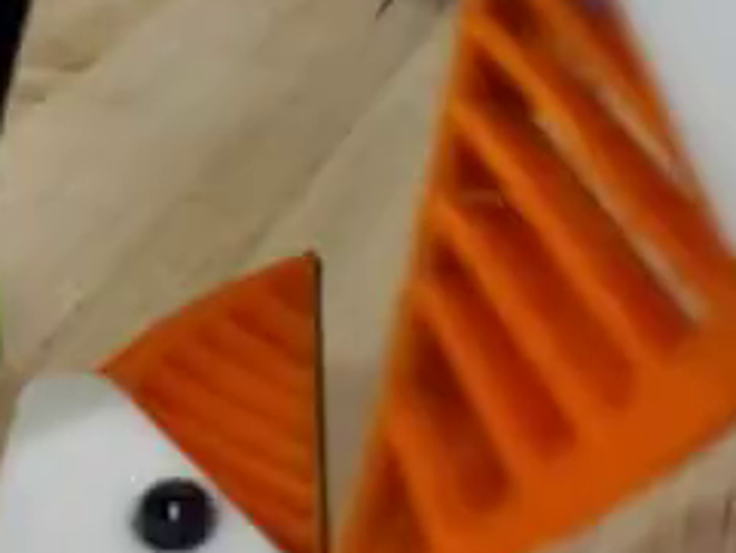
depth of the point at [135, 465]: 15.3 centimeters
the point at [279, 511] depth from viewpoint: 16.7 centimeters
the point at [545, 505] ↔ the point at [135, 465] distance: 6.1 centimeters
measured depth of the point at [477, 514]: 12.6 centimeters
nearest to cam (the point at [725, 22]|the point at [343, 294]): the point at [725, 22]
